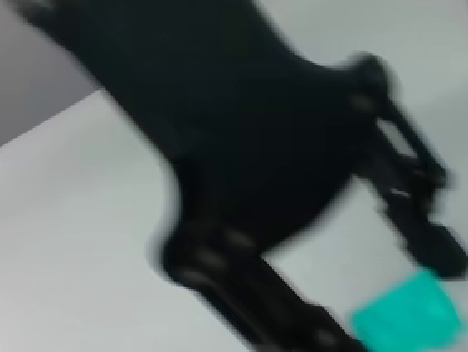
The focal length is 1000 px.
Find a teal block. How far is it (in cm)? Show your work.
Pixel: (412, 321)
Edge pixels: (369, 348), (450, 299)
Apparent size = sqrt((450 - 369)**2 + (348 - 299)**2) = 95 px
Real size ~ 3.2 cm
Depth = focal length * real size / apparent size = 1000 * 3.2 / 95 = 33.7 cm
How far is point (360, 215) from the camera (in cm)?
47.5
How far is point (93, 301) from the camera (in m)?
0.52
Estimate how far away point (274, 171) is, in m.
0.29
